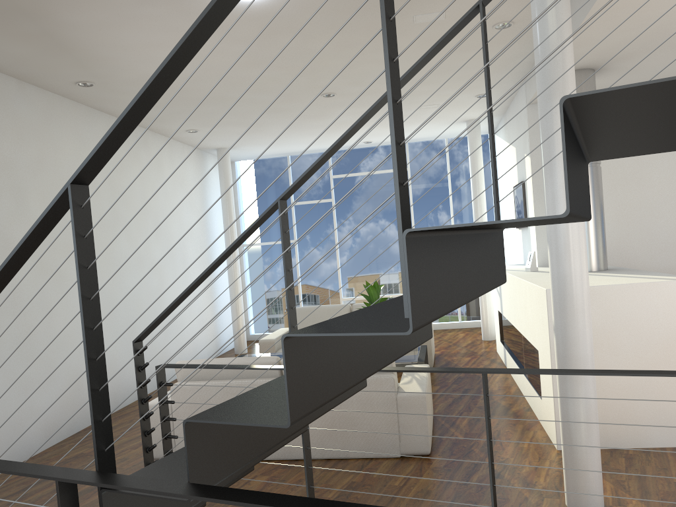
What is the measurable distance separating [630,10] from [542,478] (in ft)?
7.61

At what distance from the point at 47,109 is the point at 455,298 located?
3.84 meters

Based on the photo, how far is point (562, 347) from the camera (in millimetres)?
2362

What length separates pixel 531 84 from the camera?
4582 mm

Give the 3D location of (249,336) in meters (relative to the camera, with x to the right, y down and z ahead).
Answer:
(-1.18, 0.91, 7.87)

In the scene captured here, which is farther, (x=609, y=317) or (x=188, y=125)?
(x=188, y=125)

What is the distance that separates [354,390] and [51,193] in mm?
3090

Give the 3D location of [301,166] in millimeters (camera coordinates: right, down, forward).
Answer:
(-482, -1345, 7705)

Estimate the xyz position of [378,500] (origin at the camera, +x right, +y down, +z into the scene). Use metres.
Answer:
(0.18, 1.04, 2.62)

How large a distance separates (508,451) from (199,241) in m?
4.41

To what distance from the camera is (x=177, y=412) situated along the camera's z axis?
131 inches

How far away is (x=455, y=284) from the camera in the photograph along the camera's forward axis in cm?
121

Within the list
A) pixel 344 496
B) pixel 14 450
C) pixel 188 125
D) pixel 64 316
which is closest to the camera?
pixel 344 496

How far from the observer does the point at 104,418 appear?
1.29 m

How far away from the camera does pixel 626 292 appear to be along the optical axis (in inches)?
117

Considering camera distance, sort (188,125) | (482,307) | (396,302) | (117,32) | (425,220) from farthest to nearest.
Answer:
(425,220)
(482,307)
(188,125)
(117,32)
(396,302)

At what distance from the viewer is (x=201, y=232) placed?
21.7ft

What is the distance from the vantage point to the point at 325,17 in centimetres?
320

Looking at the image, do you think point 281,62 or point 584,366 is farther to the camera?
point 281,62

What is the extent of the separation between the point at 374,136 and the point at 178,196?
2.36m

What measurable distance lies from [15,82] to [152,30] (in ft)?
4.01

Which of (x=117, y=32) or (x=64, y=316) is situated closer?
(x=117, y=32)

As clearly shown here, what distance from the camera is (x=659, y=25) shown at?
3165 mm
